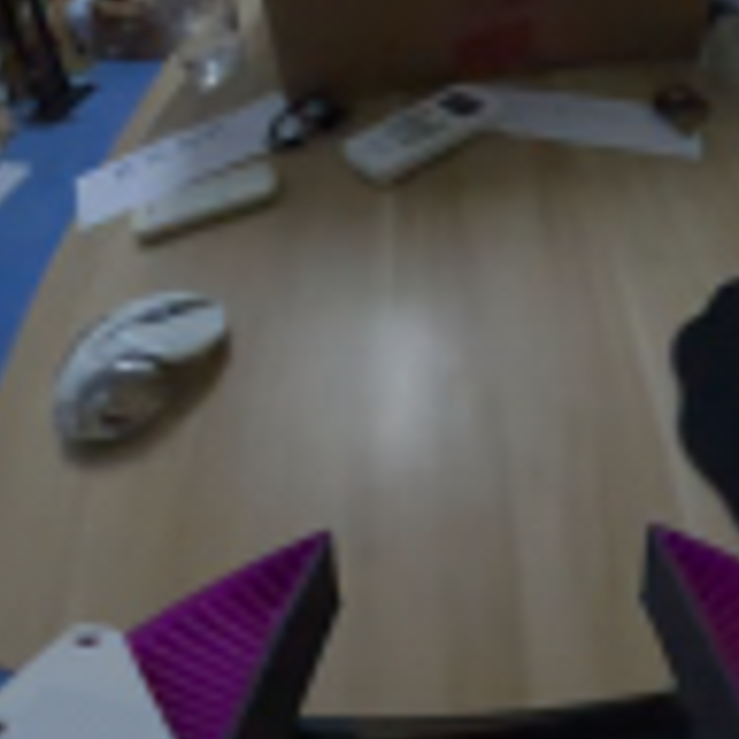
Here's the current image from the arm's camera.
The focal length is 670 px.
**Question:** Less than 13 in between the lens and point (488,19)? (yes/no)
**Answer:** No.

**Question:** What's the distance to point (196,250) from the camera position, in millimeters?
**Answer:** 480 mm.

